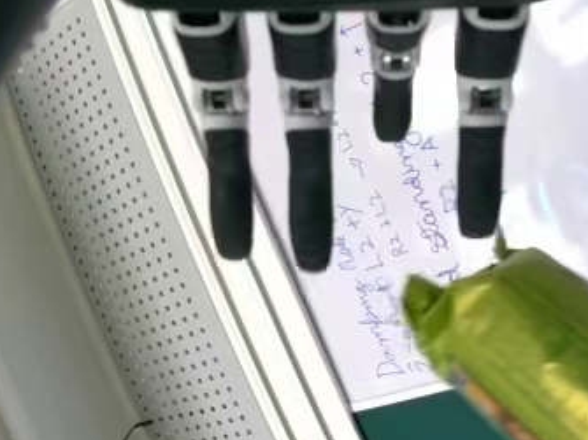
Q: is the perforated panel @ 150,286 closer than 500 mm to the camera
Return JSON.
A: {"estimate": false}
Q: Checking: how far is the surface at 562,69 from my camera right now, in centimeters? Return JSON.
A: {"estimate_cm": 55.6}
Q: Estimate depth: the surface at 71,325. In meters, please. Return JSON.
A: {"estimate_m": 0.899}
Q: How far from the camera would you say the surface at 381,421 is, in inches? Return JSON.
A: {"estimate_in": 30.2}
